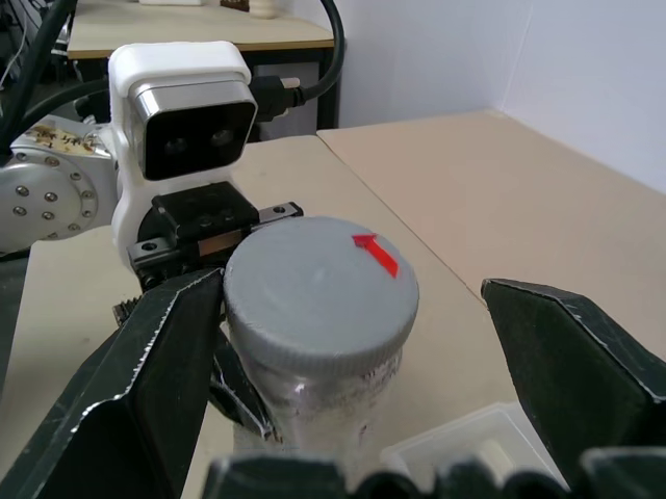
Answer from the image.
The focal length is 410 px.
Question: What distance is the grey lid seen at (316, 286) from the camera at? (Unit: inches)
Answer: 3.9 inches

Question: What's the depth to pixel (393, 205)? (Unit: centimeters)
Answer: 52.7 centimeters

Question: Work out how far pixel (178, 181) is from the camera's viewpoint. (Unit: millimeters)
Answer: 172 millimeters

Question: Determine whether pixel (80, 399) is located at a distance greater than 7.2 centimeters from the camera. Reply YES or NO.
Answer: NO

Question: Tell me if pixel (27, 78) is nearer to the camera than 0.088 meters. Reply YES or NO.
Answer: NO

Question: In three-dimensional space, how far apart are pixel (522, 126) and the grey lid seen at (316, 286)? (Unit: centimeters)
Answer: 86.6 centimeters

